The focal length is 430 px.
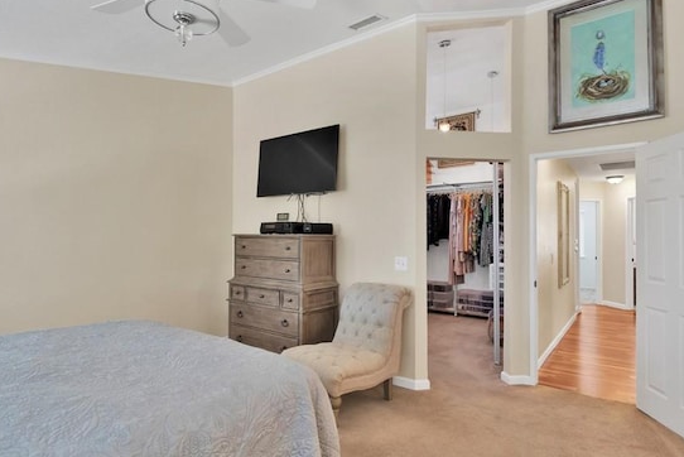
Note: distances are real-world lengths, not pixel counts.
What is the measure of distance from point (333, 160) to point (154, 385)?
115 inches

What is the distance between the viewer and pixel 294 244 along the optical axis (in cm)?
389

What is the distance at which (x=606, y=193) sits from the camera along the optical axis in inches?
306

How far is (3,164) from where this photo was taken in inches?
152

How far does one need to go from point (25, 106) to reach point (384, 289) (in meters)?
3.79

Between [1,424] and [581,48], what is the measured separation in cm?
415

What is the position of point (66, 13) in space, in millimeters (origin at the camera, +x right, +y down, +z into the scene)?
(-2229, -1739, 3354)

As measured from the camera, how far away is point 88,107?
428cm

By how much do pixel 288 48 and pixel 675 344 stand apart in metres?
4.02

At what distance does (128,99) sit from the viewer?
177 inches

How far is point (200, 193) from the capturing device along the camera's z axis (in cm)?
498

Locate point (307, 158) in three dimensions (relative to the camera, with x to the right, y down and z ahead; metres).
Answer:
(-0.36, -0.72, 4.34)

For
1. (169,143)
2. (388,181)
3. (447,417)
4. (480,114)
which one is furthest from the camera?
(480,114)

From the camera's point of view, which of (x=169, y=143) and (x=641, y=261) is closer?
(x=641, y=261)

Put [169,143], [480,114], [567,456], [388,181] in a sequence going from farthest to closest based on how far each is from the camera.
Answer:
[480,114] > [169,143] > [388,181] > [567,456]

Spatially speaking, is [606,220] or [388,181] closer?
[388,181]

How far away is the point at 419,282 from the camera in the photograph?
3682 millimetres

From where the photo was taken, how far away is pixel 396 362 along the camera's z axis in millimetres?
3446

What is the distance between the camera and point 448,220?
6.73m

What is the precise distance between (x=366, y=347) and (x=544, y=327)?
2.22 meters

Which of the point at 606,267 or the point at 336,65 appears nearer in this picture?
the point at 336,65

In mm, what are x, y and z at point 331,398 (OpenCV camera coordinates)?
(-74, 1140, 2876)

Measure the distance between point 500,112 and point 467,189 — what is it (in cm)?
126
